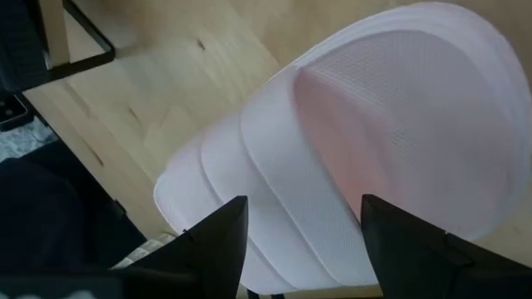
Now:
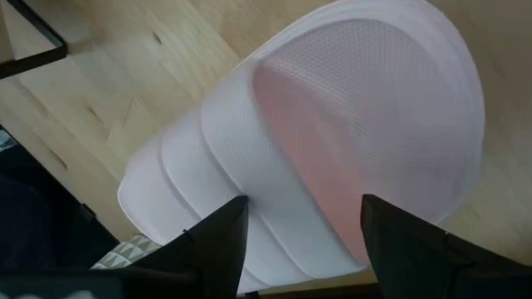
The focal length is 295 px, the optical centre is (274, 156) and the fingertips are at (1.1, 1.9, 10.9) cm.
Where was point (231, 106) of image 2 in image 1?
[271, 110]
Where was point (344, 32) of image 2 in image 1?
[387, 42]
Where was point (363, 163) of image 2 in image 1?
[401, 171]
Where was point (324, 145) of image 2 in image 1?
[362, 152]
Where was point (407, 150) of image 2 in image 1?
[448, 160]
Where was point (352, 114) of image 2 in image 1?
[392, 122]
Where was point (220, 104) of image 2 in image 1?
[264, 109]
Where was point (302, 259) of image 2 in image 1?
[330, 262]
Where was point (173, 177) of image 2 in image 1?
[212, 177]
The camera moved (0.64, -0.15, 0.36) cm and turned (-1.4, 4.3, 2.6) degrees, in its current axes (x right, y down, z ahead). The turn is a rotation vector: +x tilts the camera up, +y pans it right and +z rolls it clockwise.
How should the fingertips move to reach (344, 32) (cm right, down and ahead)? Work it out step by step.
Match in image 1: (387, 42)
Lens distortion: small, but the shift is too small to rely on once the turn is undone
Estimated depth ≈ 9.1 cm
Right of the camera = (x - centre x) · depth / focal length = (344 - 274) · 9.1 / 295 = 2.2 cm
Down from the camera = (y - centre y) · depth / focal length = (32 - 156) · 9.1 / 295 = -3.8 cm
From the fingertips = (right, down, depth) - fingertips = (2.2, -3.8, 9.1) - (1.1, 1.9, 10.9) = (1.1, -5.7, -1.8) cm
Between the fingers? no
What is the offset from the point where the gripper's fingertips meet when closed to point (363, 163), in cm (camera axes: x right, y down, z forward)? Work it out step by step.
Match in image 1: (401, 171)
Lens distortion: small
Without the rotation = (401, 171) rotated by (1.4, -4.3, -2.6) degrees = (376, 158)
Disparity in x = 376 - 363 = 13 px
Pixels from centre = 376 - 274 = 102 px
Depth = (focal length · move right - pixels from centre · move ahead) / disparity = (295 · 0.64 - 102 · 0.36) / 13 = (188.8 - 36.72) / 13 = 152.08 / 13 = 11.7 cm
Right of the camera = (x - centre x) · depth / focal length = (363 - 274) · 11.7 / 295 = 3.5 cm
Down from the camera = (y - centre y) · depth / focal length = (163 - 156) · 11.7 / 295 = 0.3 cm
From the fingertips = (right, down, depth) - fingertips = (3.5, 0.3, 11.7) - (1.1, 1.9, 10.9) = (2.4, -1.6, 0.8) cm
Between the fingers? maybe
